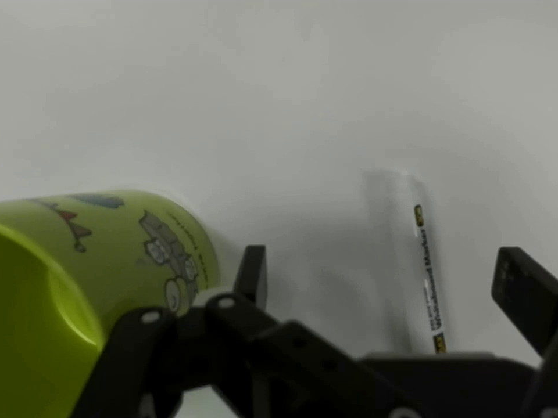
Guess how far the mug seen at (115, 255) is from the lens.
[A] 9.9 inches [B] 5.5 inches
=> [B] 5.5 inches
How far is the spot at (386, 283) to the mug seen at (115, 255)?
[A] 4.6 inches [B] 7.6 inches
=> [A] 4.6 inches
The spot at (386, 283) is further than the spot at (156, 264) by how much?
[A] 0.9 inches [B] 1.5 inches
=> [B] 1.5 inches
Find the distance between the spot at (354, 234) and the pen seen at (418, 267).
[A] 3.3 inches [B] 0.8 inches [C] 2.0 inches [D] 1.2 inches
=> [D] 1.2 inches
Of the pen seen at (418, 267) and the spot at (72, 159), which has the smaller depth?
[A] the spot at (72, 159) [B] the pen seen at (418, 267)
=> [B] the pen seen at (418, 267)
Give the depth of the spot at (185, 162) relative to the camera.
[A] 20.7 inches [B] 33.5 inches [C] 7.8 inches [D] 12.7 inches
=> [C] 7.8 inches
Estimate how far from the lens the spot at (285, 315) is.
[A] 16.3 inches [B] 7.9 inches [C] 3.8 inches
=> [B] 7.9 inches
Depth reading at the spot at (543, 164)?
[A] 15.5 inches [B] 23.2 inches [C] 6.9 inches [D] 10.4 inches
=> [C] 6.9 inches
